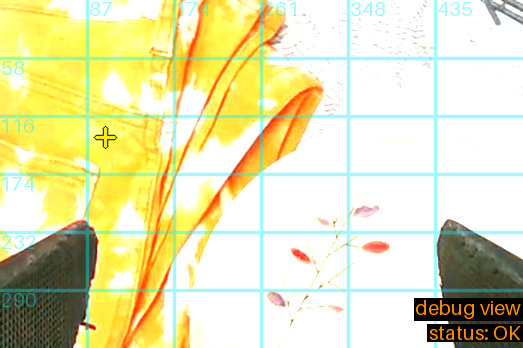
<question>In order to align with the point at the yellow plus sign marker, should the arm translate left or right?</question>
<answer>Left.</answer>
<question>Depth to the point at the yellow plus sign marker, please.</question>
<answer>The camera is 361 mm from the point at the yellow plus sign marker.</answer>
